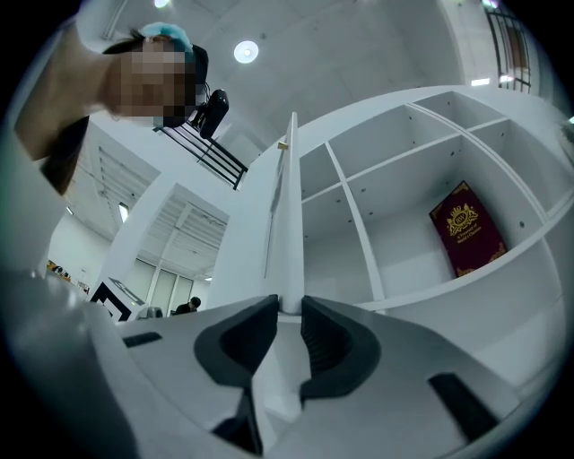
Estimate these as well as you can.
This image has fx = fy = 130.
Of the point at (243, 181) and the point at (208, 258), which is a longer way from the camera? Answer in JSON.
Answer:
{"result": "point at (208, 258)"}
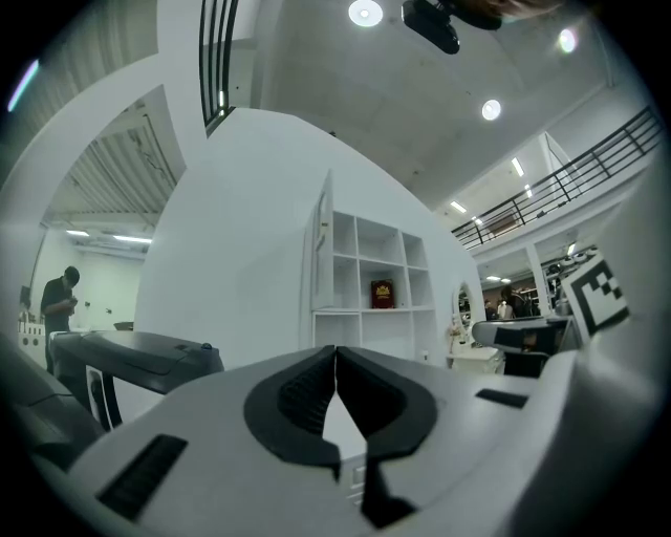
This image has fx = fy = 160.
Of the point at (399, 162) and the point at (416, 262), which is a longer way from the camera? Answer in JSON.
Answer:
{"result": "point at (399, 162)"}
